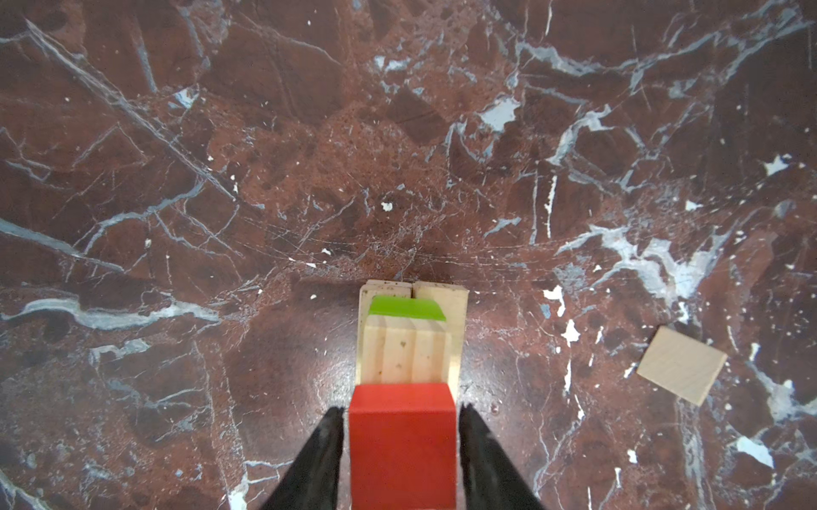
Which side of the image has the pale block seen at column 682, row 364 in it, right or left? Right.
If you nudge a selection box from the pale block seen at column 682, row 364 to the red cube seen at column 401, row 417 on this image using arrow keys, do you press left or right? Left.
